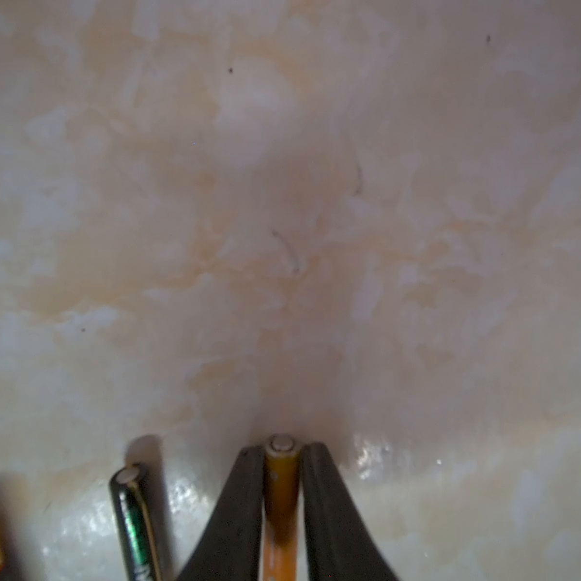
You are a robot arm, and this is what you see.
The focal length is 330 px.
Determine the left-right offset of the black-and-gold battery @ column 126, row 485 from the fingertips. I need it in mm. 43 millimeters left
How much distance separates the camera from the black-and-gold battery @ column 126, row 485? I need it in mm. 90 millimeters
